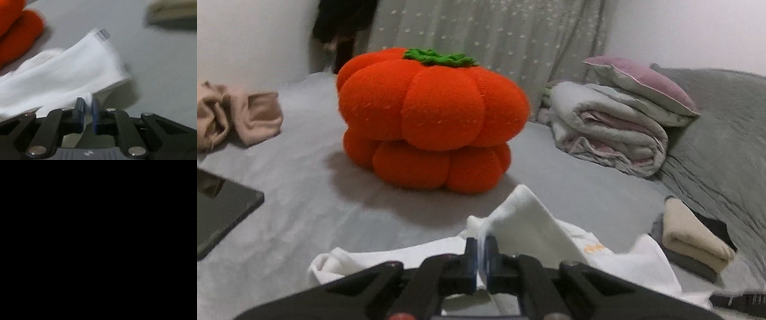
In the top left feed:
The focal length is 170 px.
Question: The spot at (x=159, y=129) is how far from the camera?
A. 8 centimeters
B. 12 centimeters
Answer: A

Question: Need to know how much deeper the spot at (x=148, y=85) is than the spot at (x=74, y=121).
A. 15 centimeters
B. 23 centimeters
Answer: A

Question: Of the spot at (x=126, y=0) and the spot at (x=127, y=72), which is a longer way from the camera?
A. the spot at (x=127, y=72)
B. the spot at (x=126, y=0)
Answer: B

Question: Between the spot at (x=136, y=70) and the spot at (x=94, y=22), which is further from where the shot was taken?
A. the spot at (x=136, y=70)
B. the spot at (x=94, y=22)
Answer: B

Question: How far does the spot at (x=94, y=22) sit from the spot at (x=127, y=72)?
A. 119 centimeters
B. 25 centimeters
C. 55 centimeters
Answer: B

